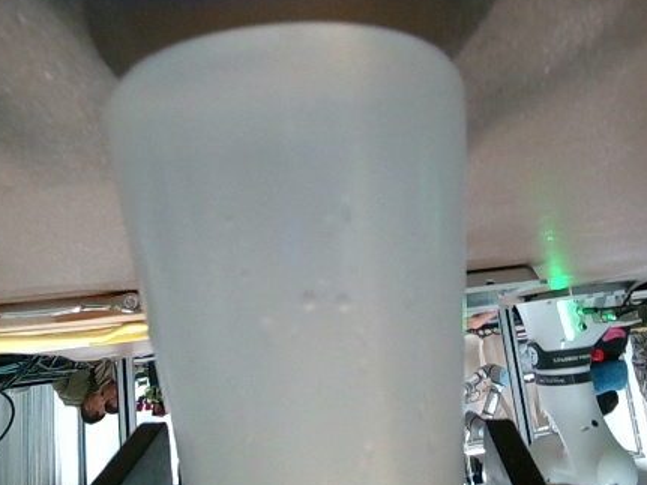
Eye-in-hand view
1. Between the point at pixel (296,308) and the point at (578,57), what's the distance? (in metres) Reply in plain English.
I'd say 0.085 m.
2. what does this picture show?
it's an upside-down close-up of a cloudy, whitish cylindrical object in front of a gripper camera, with a robot arm and lab clutter in the background.
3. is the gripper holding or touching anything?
looks like a frosted, whitish cylinder, but contact isn't clear
4. Tell me how far it is between the point at (227,194) and the point at (147,131). (in metres) Reply in plain English.
They're about 0.019 m apart.
5. Compared with the point at (69,137), is the point at (440,397) closer to the camera? Write 1 for yes and 0 for no.
1
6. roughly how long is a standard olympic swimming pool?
50 metres
7. How much distance separates the camera from the point at (204,96)? (in metres) Reply in plain English.
Close to 0.101 m.
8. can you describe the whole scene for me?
a frosted, whitish cylinder fills the middle of the view, with dark gripper fingers poking in at the bottom edge. the picture looks upside down, with a plain beige-grey surface across the top. behind it there's a white robot arm with a green light on the right, and cables, metal framing and a person on the left.
